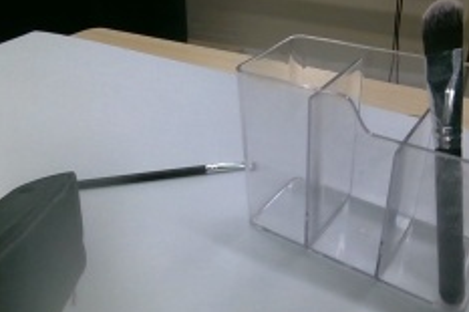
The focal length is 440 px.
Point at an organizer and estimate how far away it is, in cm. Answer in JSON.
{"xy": [341, 156], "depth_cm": 20.0}
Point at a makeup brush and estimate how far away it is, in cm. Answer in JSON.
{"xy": [443, 15], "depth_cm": 20.1}
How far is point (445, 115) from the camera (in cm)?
20.1
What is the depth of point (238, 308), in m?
0.219
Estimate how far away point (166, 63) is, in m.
0.498
